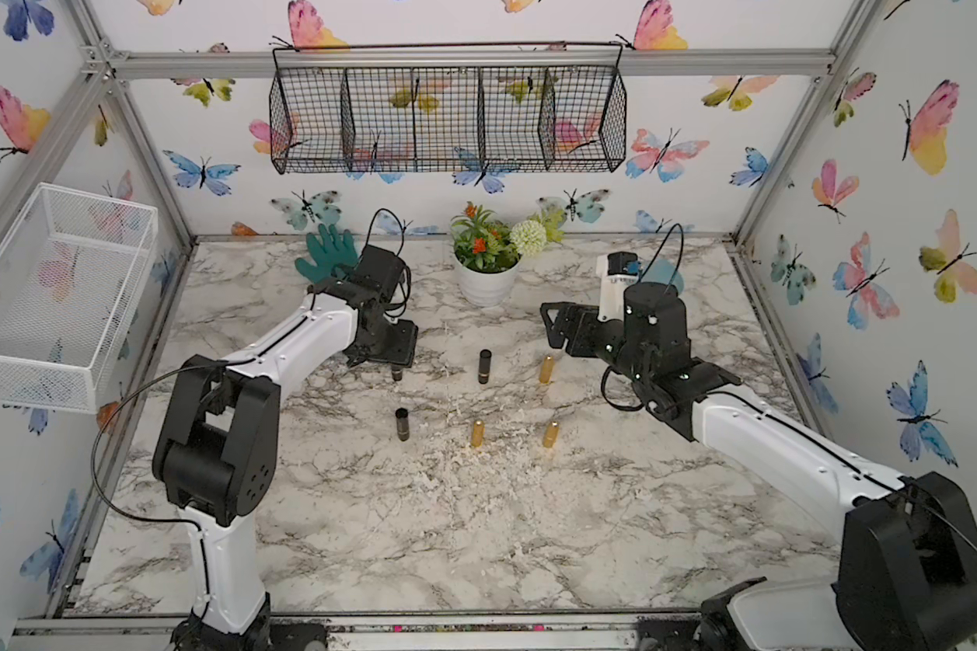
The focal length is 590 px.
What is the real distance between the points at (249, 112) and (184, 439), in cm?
56.6
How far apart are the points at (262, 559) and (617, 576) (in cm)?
50.4
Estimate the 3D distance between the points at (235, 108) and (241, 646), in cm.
82.3
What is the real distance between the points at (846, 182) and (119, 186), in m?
1.242
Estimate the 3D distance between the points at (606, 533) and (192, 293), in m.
0.869
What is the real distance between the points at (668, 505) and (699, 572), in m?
0.095
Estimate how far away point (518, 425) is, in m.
0.966
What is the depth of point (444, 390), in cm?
100.2
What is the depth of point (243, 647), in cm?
65.2
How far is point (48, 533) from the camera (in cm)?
85.3
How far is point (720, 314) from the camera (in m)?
1.113
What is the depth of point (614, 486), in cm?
90.2
